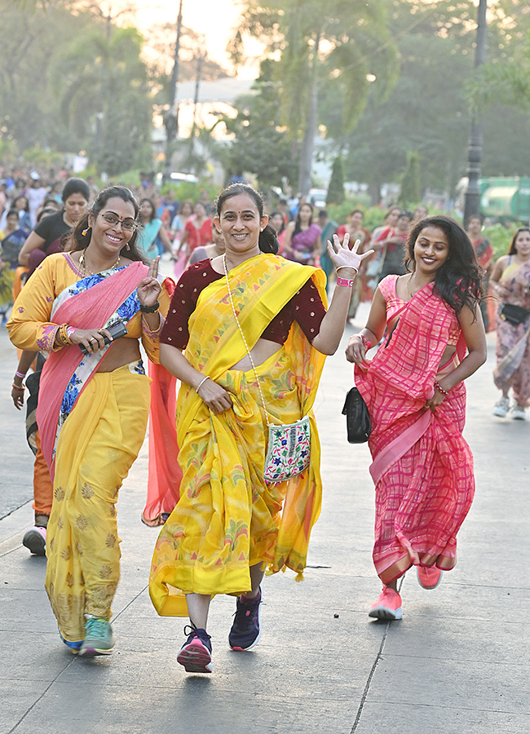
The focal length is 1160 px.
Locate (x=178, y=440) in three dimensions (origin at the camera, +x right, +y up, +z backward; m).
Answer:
(-0.33, -0.28, -4.43)

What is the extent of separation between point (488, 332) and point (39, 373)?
1155 cm

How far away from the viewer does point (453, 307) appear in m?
5.20

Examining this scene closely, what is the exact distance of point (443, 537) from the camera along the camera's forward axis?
17.0 ft

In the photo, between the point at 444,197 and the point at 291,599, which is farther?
the point at 444,197

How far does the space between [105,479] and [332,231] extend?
1322cm

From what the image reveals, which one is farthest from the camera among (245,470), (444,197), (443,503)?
(444,197)

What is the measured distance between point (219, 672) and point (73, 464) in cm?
95

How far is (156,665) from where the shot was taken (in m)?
4.32

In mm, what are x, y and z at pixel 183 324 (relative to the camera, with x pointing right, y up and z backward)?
(-308, 162, -4402)

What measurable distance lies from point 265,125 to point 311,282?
3152 centimetres

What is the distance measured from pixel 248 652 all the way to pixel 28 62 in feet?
252

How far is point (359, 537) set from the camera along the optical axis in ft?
20.8

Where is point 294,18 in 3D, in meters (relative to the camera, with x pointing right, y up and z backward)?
(0.88, 10.35, -34.44)

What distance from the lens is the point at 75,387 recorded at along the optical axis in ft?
15.0

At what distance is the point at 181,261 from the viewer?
17125 mm

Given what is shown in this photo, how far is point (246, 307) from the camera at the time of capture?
14.0 feet

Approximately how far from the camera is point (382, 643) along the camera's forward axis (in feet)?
15.4

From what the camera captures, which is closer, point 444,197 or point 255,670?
point 255,670

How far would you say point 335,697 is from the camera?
4078 millimetres

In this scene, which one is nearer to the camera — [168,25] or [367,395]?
[367,395]

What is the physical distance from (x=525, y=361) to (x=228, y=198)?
21.9 ft

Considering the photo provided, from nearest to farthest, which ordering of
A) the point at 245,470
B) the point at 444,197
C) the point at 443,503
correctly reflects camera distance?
the point at 245,470, the point at 443,503, the point at 444,197
